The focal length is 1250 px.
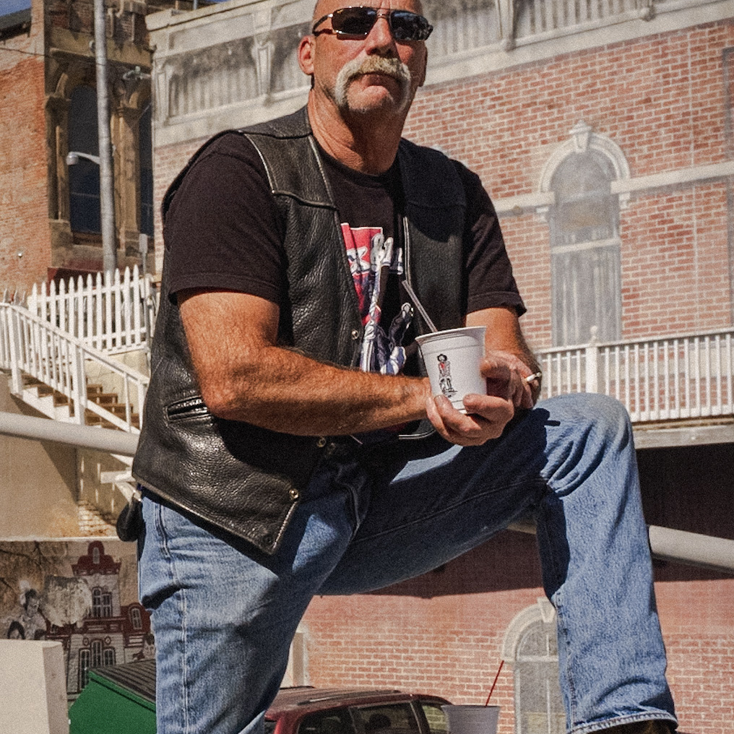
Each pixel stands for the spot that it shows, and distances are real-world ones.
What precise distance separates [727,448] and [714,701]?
2.87 metres

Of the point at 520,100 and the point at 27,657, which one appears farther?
the point at 520,100

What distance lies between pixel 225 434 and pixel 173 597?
0.91ft

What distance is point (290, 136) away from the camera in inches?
85.5

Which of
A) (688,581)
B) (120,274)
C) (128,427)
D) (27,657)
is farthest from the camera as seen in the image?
(120,274)

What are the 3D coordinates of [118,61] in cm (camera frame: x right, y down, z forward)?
(-490, -604, 2502)

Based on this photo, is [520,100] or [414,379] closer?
[414,379]

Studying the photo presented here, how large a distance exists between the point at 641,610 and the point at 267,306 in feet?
2.41

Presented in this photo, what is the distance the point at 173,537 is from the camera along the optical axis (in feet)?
6.69

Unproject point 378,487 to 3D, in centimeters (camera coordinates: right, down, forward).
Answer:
(2, 21, 216)

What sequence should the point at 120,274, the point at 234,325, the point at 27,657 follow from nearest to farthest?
1. the point at 234,325
2. the point at 27,657
3. the point at 120,274

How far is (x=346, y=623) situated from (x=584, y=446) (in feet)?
49.1

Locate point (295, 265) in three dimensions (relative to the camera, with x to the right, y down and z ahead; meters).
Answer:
(-0.12, -0.17, 2.09)

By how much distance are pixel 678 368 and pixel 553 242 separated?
96.7 inches

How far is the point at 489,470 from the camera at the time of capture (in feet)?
6.77

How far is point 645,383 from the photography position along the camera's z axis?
47.7 ft

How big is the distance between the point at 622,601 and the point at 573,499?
180mm

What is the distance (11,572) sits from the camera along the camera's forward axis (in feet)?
44.6

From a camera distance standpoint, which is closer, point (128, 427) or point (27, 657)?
point (27, 657)

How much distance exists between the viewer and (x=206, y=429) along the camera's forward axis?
2035 mm

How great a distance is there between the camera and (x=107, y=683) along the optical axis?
33.6ft

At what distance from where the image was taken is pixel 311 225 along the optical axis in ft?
6.92

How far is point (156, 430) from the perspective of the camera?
2094 millimetres
